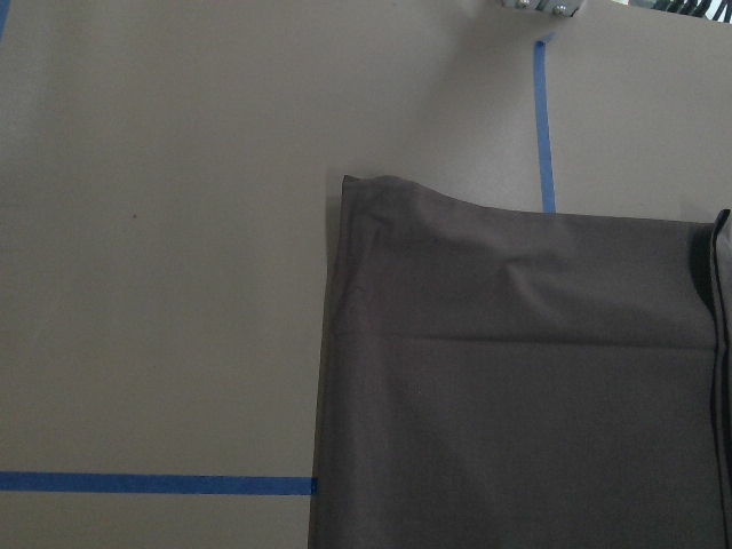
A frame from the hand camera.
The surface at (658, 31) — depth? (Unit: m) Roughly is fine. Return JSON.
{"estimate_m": 0.46}
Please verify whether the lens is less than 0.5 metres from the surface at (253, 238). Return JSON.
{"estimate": true}
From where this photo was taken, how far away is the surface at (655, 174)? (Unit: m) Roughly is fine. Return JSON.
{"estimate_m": 0.42}
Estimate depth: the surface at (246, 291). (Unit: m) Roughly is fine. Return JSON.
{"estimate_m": 0.34}
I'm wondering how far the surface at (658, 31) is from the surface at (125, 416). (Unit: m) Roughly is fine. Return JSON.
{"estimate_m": 0.52}
